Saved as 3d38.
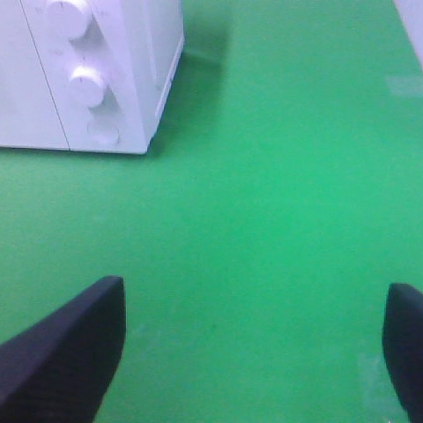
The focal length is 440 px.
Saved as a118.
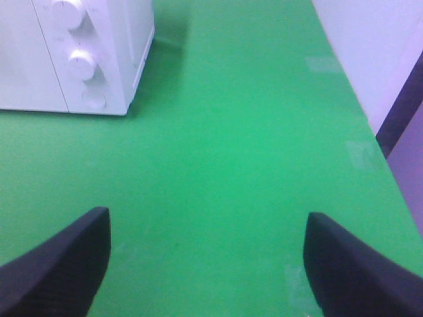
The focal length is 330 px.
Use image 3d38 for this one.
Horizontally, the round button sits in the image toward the left.
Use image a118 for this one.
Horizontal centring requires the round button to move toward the right.
